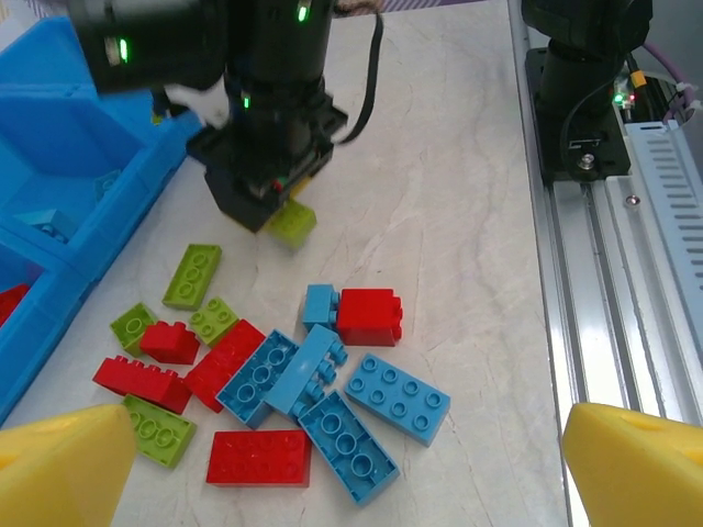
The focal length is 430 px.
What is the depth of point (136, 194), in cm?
42.2
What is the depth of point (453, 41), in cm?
53.9
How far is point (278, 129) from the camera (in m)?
0.262
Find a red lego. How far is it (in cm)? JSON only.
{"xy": [271, 458], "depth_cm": 27.2}
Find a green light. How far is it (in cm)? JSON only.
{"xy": [123, 43], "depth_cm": 18.0}
